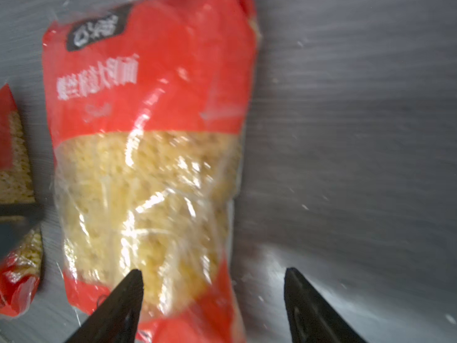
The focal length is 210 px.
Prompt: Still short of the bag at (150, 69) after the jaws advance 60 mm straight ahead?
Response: nope

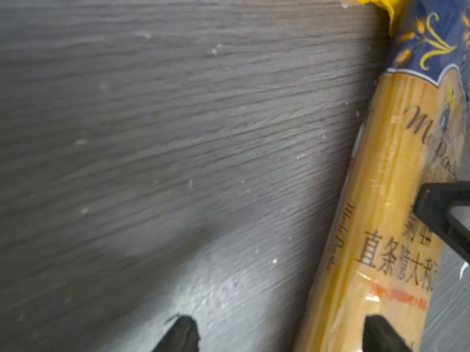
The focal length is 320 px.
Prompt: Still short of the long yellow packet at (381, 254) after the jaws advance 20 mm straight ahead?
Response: yep

